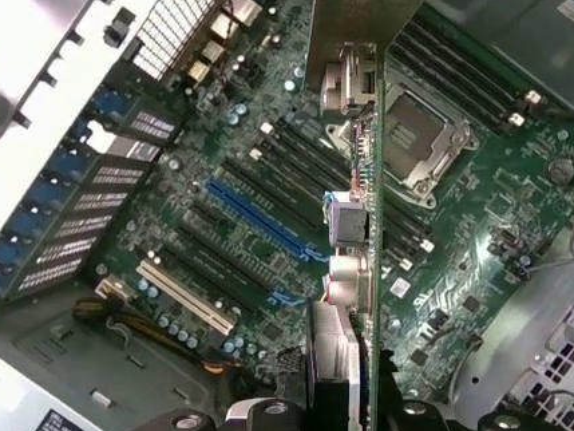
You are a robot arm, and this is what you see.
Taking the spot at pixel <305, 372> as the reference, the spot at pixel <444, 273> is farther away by 27.0 centimetres.
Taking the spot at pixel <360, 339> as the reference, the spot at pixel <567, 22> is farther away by 16.8 centimetres.
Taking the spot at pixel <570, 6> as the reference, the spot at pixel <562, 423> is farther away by 7.2 centimetres.
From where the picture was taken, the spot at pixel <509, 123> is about 38.0 centimetres away.
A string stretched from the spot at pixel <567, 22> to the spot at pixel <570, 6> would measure 1.8 centimetres.
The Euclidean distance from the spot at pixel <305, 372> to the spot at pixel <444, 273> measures 29.5 centimetres.
